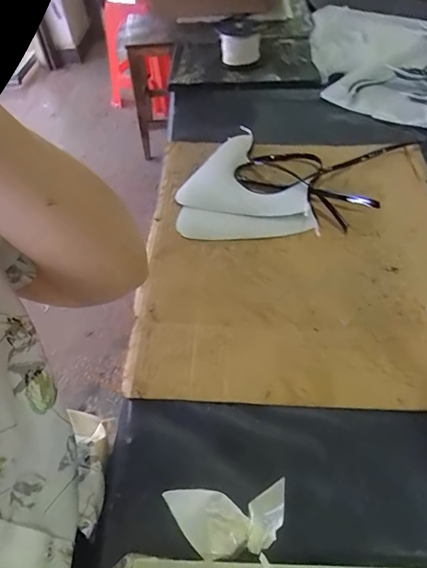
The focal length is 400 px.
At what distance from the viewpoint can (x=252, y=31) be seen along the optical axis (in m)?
0.72

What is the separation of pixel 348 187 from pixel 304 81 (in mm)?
282

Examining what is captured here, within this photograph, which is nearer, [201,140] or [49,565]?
[49,565]

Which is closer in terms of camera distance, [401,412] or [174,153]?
[401,412]

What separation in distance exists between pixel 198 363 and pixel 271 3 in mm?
892

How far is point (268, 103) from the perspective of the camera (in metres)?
0.73

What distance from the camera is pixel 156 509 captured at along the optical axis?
0.998 feet

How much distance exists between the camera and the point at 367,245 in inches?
18.70

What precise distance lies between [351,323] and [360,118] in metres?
0.42

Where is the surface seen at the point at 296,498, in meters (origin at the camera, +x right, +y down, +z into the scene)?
(0.063, 0.163, 0.306)

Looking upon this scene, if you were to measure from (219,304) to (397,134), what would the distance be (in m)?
0.44

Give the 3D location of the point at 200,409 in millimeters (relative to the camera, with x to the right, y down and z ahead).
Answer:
(-11, 110, 353)

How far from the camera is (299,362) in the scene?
37.8cm

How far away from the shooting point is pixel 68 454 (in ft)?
1.09

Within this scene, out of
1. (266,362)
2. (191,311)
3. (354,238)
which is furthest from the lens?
(354,238)

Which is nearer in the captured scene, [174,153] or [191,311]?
[191,311]

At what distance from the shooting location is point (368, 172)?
1.850ft

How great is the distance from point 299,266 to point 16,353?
303 millimetres

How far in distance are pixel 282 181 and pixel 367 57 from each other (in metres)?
0.40

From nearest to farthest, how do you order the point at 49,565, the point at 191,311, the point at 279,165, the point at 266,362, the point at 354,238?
the point at 49,565 → the point at 266,362 → the point at 191,311 → the point at 354,238 → the point at 279,165

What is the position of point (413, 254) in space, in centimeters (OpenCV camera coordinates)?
(22.8, -3.3, 46.0)

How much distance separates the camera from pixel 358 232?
48.8 centimetres

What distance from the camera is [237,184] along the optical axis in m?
0.55
